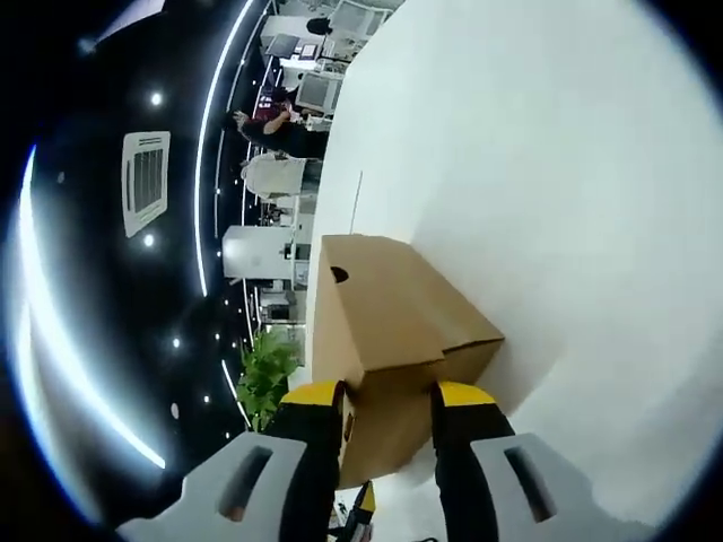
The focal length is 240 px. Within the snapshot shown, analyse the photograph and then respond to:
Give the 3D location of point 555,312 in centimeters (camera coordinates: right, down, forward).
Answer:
(9.1, 1.9, 9.8)

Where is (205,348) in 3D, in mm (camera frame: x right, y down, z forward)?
(-3358, 1400, 3518)

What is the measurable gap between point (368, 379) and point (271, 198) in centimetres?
275.9

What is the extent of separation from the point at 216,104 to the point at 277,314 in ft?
18.218

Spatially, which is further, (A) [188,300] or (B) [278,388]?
(A) [188,300]

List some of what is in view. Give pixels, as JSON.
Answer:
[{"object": "ceiling air vent", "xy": [148, 184]}]

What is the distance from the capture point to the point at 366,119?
15.58 inches

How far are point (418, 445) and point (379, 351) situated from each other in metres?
0.169

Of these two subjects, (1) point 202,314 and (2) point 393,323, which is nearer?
(2) point 393,323

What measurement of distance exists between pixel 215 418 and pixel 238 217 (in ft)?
16.456

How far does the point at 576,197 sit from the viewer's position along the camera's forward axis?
8.4 cm

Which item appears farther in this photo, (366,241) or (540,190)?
(366,241)

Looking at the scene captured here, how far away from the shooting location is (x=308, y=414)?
77 mm

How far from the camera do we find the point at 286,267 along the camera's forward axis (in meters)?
5.693

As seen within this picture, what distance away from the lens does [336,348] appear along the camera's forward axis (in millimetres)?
133

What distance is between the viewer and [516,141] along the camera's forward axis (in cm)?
11.4

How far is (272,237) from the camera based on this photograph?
17.665ft

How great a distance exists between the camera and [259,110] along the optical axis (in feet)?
7.686
